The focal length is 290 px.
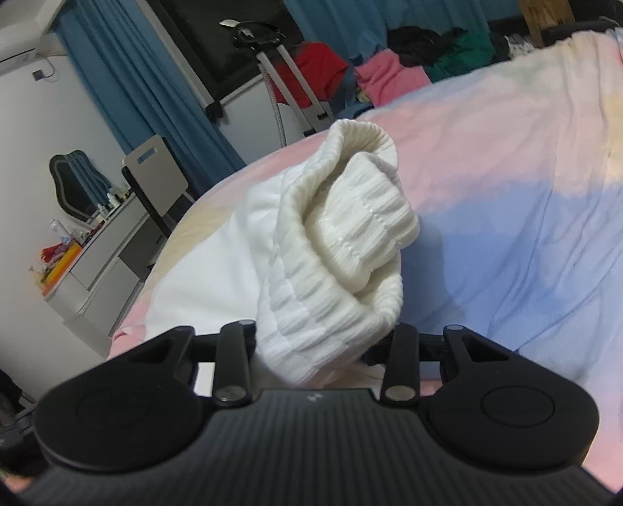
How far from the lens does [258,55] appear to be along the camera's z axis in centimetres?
97.7

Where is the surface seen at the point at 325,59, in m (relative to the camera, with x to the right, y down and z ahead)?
(0.043, -0.837, 1.131)

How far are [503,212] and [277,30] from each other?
1352mm

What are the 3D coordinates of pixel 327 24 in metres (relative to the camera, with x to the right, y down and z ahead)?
(0.061, -1.182, 1.239)

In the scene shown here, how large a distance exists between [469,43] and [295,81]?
82.6cm

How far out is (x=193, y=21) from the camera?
1.380m

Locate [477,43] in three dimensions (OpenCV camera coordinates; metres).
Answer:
(0.663, -0.818, 0.838)

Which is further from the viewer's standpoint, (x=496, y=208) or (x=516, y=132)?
(x=516, y=132)

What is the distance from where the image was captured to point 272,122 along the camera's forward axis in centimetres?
171.8

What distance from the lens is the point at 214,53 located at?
5.062 feet

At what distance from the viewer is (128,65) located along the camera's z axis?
1365 mm

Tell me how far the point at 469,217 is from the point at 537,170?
0.113m

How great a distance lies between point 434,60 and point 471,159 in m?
1.042

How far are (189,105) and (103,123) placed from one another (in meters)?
0.796

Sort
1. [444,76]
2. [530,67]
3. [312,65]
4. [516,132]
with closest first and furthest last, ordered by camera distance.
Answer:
1. [516,132]
2. [530,67]
3. [444,76]
4. [312,65]

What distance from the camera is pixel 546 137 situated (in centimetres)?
27.5

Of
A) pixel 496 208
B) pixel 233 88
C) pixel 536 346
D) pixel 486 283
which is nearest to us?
pixel 536 346

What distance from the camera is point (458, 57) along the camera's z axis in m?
0.906

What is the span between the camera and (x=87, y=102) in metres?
1.465

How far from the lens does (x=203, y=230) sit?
22.72 inches

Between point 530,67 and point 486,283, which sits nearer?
point 486,283

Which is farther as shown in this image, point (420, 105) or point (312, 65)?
point (312, 65)

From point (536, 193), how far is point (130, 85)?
2210mm
